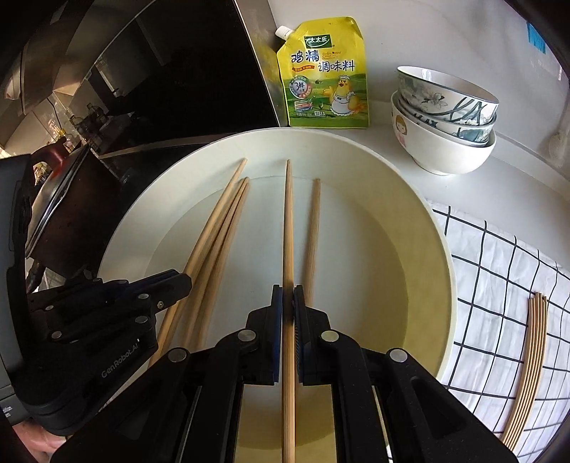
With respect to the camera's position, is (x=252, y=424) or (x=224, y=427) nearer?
(x=224, y=427)

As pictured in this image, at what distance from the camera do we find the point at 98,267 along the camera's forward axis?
0.687ft

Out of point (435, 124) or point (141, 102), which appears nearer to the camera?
point (435, 124)

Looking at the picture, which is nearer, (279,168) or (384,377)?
(384,377)

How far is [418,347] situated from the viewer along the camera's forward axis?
0.11 metres

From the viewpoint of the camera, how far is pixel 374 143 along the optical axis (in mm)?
265

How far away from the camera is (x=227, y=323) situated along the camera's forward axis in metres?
0.17

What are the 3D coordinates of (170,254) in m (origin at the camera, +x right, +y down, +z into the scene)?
(-0.126, 0.013, 0.216)

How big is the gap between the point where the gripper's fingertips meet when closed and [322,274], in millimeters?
51

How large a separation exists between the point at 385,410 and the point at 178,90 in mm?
433

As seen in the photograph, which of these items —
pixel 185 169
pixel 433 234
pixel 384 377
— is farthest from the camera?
pixel 185 169

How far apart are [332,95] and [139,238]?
30.8 centimetres

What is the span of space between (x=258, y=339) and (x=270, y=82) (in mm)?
301

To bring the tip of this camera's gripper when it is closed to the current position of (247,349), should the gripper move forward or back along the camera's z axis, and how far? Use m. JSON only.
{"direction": "back", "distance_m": 0.058}

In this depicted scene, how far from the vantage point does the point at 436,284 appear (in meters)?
0.10

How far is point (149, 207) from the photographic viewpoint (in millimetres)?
203

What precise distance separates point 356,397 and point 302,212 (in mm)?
169

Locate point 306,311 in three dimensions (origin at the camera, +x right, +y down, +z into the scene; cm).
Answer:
(0.9, 3.1, 9.5)

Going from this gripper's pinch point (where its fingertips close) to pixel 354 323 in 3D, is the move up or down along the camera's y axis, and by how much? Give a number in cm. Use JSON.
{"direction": "down", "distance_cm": 2.2}

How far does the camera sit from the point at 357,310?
5.97 inches

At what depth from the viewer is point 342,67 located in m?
0.22

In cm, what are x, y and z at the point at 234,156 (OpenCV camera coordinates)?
(-5.4, -9.0, 21.1)

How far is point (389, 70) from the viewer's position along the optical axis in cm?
20.3

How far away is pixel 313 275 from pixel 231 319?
0.08 m

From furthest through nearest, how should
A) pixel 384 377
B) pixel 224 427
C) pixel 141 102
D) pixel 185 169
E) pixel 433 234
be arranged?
pixel 141 102 → pixel 185 169 → pixel 433 234 → pixel 384 377 → pixel 224 427

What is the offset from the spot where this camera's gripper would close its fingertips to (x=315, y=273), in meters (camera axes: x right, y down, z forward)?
(0.022, -0.012, 0.043)

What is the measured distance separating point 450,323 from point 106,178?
0.38m
